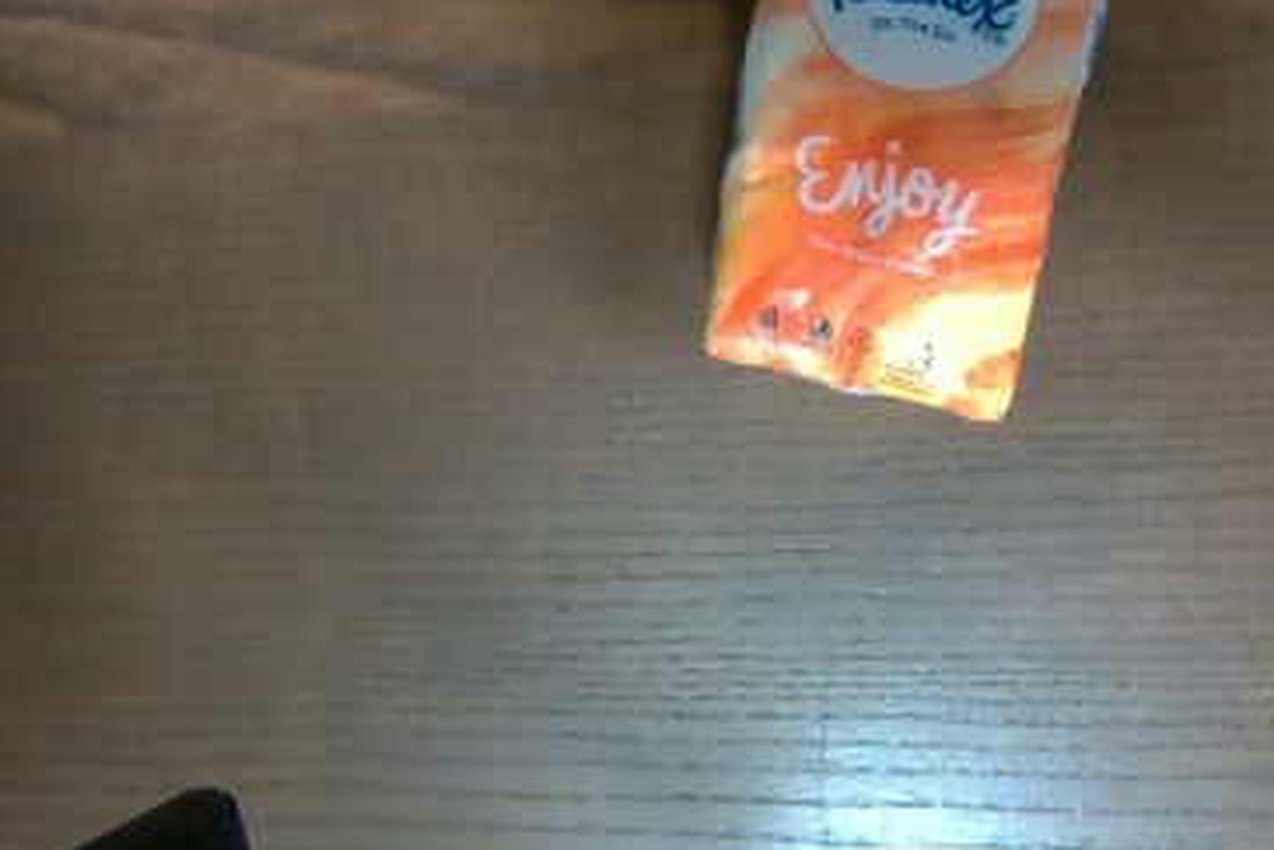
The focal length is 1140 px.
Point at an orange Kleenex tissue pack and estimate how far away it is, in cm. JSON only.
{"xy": [904, 162], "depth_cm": 17.6}
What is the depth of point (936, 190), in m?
0.176
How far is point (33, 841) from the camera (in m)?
0.238
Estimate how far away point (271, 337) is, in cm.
21.9
